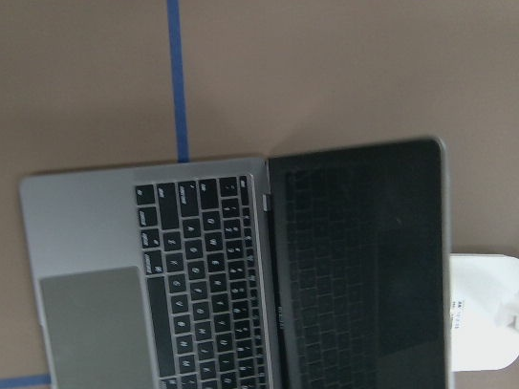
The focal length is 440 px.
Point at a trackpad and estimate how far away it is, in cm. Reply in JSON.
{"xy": [95, 318], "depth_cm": 39.4}
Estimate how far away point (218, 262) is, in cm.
40.6
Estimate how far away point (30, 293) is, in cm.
38.8
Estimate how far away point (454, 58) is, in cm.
42.9
